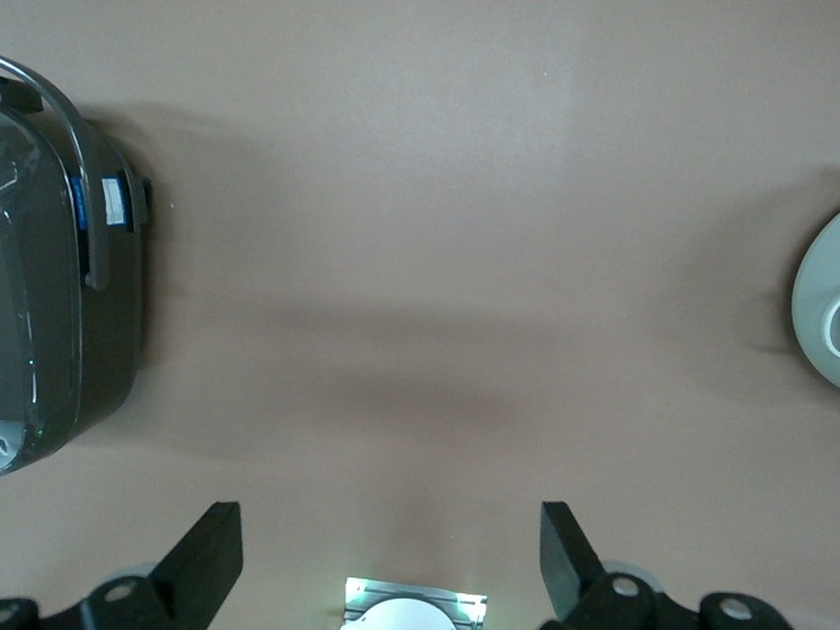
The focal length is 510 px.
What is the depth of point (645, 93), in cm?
53.6
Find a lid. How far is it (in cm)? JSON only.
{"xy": [40, 246], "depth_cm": 42.2}
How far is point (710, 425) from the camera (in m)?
0.62
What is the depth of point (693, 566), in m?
0.67
